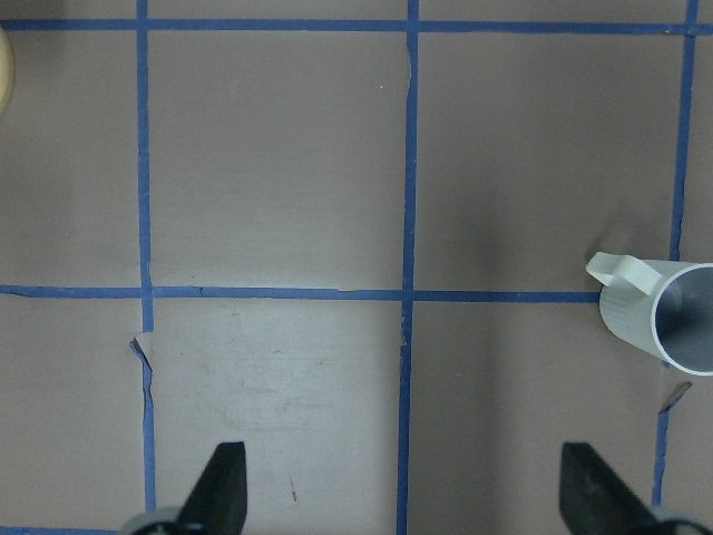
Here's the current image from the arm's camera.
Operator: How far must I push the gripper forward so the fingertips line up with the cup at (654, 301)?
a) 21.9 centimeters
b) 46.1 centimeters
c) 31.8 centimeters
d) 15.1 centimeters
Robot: a) 21.9 centimeters
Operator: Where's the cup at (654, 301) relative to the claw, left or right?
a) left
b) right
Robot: b) right
